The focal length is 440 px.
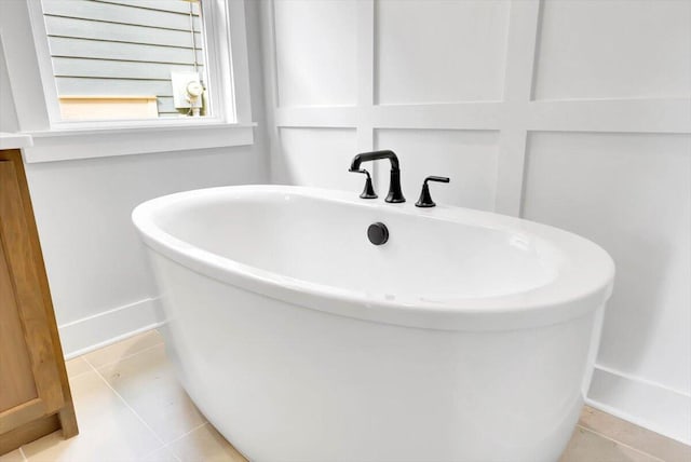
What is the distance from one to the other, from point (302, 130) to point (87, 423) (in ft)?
5.12

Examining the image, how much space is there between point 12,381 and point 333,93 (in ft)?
5.38

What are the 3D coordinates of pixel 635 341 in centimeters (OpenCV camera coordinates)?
(91, 35, 139)

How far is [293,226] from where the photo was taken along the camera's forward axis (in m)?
1.92

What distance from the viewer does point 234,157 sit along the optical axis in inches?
92.4

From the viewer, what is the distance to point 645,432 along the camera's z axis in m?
1.35

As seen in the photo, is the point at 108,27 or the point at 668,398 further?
the point at 108,27

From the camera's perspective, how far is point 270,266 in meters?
1.97

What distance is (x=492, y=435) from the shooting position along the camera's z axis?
0.83m

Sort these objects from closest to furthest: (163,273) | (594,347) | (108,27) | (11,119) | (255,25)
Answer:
(594,347), (163,273), (11,119), (108,27), (255,25)

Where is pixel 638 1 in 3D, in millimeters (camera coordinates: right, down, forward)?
(814, -637, 1229)

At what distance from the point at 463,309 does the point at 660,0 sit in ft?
3.60

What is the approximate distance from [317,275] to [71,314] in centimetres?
102

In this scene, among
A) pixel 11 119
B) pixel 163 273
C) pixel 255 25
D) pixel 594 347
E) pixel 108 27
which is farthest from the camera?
pixel 255 25

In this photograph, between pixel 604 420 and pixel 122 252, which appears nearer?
pixel 604 420

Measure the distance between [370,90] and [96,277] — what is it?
1.42m

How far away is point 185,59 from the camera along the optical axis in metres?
2.21

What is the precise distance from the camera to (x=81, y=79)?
1858mm

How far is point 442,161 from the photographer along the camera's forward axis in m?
1.75

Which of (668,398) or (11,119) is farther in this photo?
(11,119)

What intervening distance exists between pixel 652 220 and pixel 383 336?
1.00 metres

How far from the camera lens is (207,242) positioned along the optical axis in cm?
183

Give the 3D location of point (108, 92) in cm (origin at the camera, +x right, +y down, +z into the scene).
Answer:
(-104, -61, 195)
